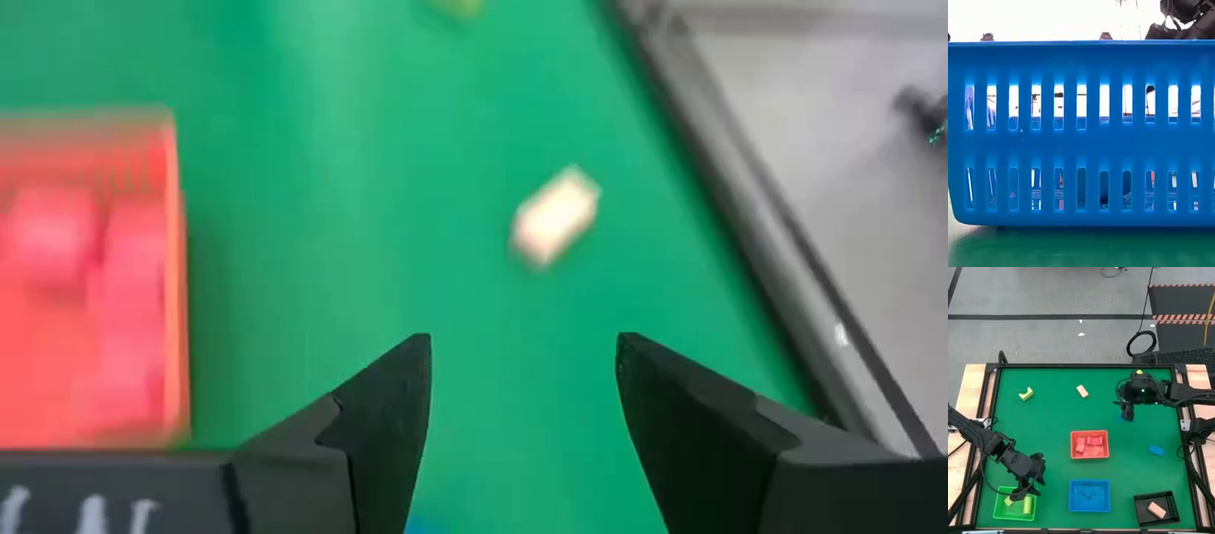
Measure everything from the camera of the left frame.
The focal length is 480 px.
<question>What's the grasp width for the tan block near (555, 216)?
[A] 8 cm [B] 5 cm [C] 3 cm</question>
<answer>B</answer>
